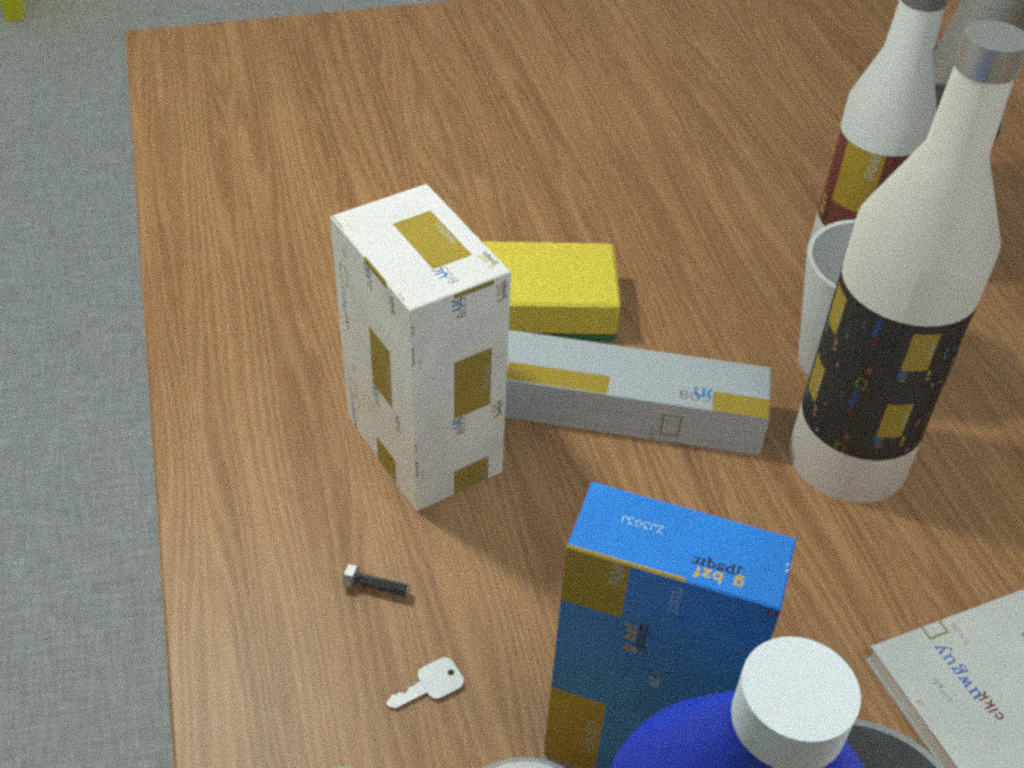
true distance the bolt @ <373, 582> to the box @ <654, 616>: 0.225 metres
viewer distance to the bolt @ <373, 582>: 0.687 metres
depth to the box @ <654, 616>: 0.511 metres
distance between the bottle @ <909, 286> and the spot at <715, 437>: 0.183 metres
which farther the bottle @ <909, 286> vs the spot at <837, 109>: the spot at <837, 109>
depth to the spot at <871, 687>: 0.660 metres
depth reading for the spot at <820, 349>: 0.715 metres
